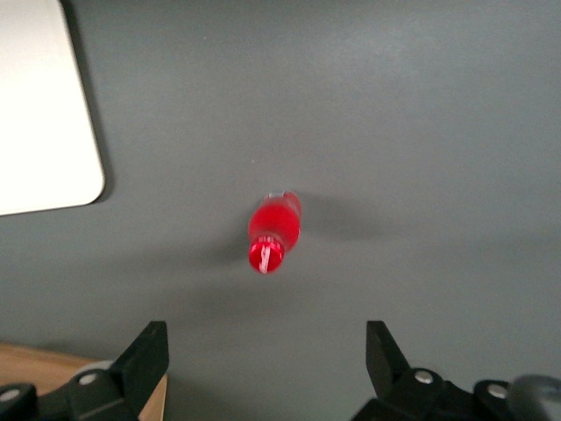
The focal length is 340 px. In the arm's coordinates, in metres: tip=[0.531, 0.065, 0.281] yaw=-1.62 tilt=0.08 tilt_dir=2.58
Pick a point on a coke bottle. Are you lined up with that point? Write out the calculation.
Coke bottle: at (274, 229)
Going straight down, the gripper lands at: (278, 251)
Error right in the picture ≈ -0.004 m
Error up in the picture ≈ 0.010 m
Picture right, in the arm's axes = (cos(yaw), sin(yaw)) = (cos(-1.62), sin(-1.62)) = (-0.049, -0.999)
Picture up, in the arm's axes = (-sin(yaw), cos(yaw)) = (0.999, -0.049)
Move = error right · picture right + error up · picture up = -0.004 · (-0.049, -0.999) + 0.010 · (0.999, -0.049) = (0.010, 0.004) m
Target = tip + move = (0.531, 0.065) + (0.010, 0.004) = (0.541, 0.069) m
Distance to move = √(0.010² + 0.004²) = 0.011 m
Lined up (within 0.02 m)? 0.011 < 0.02, so yes
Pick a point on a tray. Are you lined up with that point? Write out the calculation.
Tray: at (44, 114)
Going straight down, the gripper lands at: (278, 251)
Error right in the picture ≈ -0.294 m
Error up in the picture ≈ 0.125 m
Picture right, in the arm's axes = (cos(yaw), sin(yaw)) = (cos(-1.62), sin(-1.62)) = (-0.049, -0.999)
Picture up, in the arm's axes = (-sin(yaw), cos(yaw)) = (0.999, -0.049)
Move = error right · picture right + error up · picture up = -0.294 · (-0.049, -0.999) + 0.125 · (0.999, -0.049) = (0.139, 0.288) m
Target = tip + move = (0.531, 0.065) + (0.139, 0.288) = (0.670, 0.353) m
Distance to move = √(0.139² + 0.288²) = 0.320 m
Lined up (within 0.02 m)? 0.320 ≥ 0.02, so no
